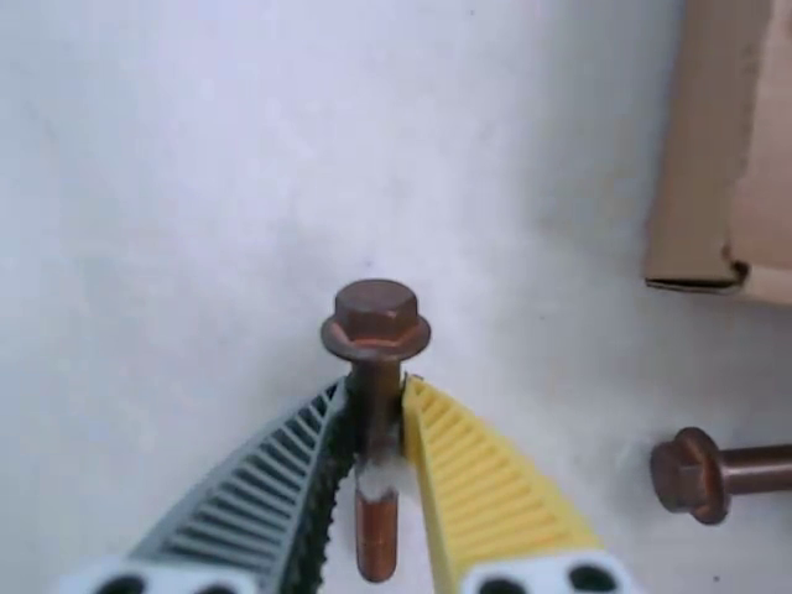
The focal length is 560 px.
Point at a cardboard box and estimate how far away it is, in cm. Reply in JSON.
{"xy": [694, 246], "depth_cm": 11.3}
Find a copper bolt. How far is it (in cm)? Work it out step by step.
Position in the image: (697, 477)
Edge pixels: (711, 524), (725, 451)
Apparent size = √((725 − 711)² + (524 − 451)²) = 74 px
Actual size ≈ 1.6 cm
Distance from the camera = focal length × actual size / apparent size = 560 × 1.6 / 74 = 12.1 cm
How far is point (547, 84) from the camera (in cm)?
13.0
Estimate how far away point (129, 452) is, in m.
0.138
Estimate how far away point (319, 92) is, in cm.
13.2
